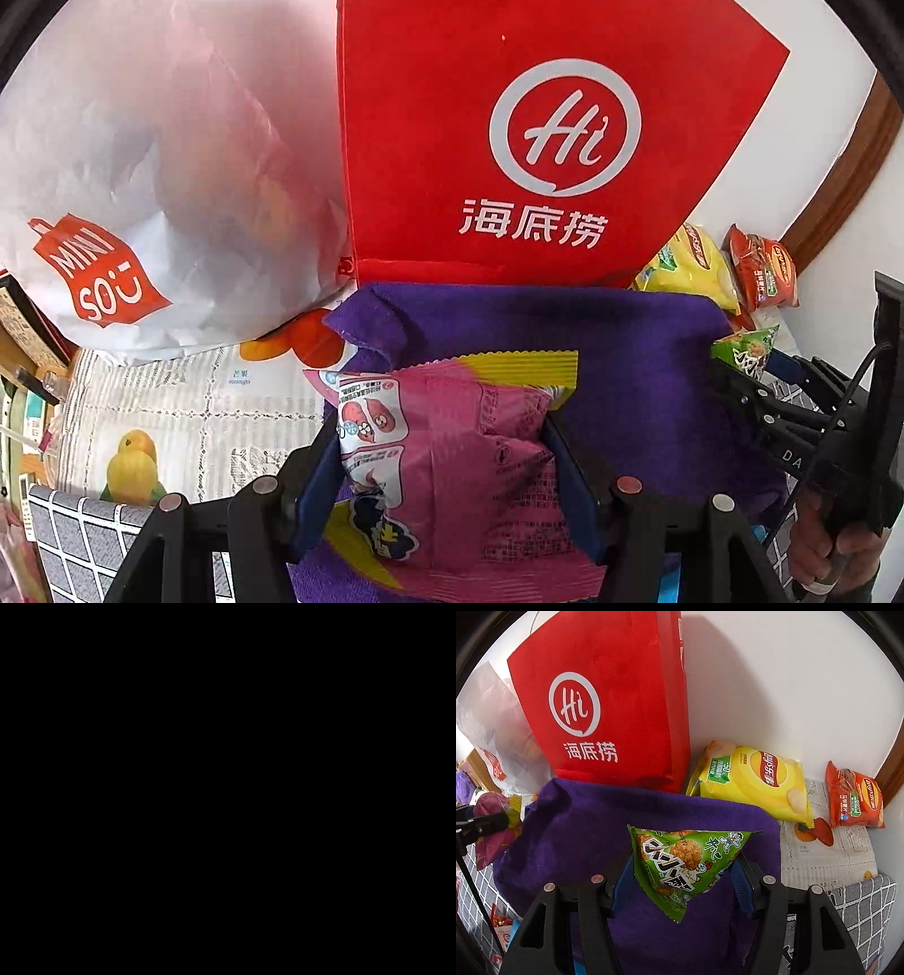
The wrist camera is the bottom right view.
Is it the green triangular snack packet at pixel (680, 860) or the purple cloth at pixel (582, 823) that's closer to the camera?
green triangular snack packet
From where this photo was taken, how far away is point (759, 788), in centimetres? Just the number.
20.7
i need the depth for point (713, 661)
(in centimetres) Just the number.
17.0
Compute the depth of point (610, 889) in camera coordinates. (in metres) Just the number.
0.066
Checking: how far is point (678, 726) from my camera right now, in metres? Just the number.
0.175
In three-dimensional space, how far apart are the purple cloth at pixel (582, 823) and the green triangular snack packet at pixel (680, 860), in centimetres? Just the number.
18.6
